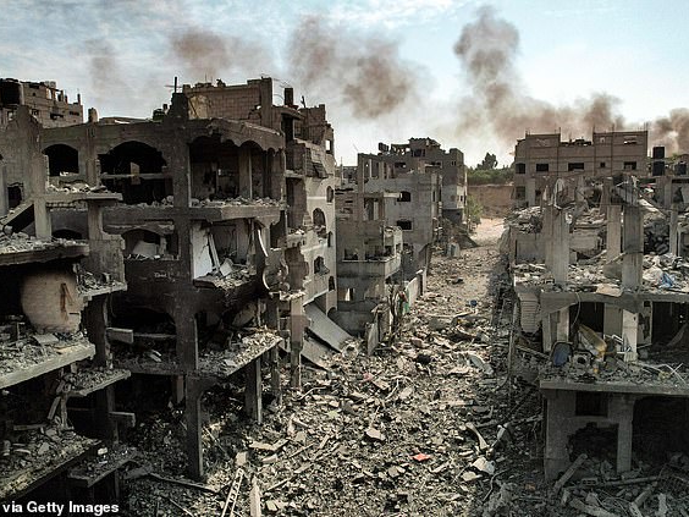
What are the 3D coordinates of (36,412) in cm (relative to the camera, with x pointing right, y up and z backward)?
(-696, -347, -1380)

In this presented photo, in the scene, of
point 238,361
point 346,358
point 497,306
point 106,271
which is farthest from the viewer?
point 497,306

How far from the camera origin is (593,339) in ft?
57.1

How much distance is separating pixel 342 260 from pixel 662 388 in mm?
21646

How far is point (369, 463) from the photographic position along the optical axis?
18747mm

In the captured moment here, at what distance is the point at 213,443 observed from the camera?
19506 mm

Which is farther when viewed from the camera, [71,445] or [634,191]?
[634,191]

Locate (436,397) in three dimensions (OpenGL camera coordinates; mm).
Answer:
(3530, -5335, -23661)

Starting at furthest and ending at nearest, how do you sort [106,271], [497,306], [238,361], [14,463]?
[497,306] > [238,361] > [106,271] > [14,463]

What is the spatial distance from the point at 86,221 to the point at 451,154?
5119cm

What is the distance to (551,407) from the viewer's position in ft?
55.3

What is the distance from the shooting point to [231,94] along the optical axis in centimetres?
2830

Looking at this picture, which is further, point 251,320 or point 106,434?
point 251,320

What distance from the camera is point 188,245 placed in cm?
1792

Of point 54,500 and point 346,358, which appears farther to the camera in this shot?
point 346,358

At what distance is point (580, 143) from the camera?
175 ft

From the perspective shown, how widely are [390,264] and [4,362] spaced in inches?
1022

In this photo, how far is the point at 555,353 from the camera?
16910 mm

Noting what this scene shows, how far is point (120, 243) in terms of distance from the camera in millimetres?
15469

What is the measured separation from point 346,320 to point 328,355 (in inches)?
195

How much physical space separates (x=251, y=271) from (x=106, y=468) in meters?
7.91

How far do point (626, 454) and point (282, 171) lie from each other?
14702mm

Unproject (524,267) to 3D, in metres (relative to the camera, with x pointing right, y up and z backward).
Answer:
(6.63, -0.31, -22.78)
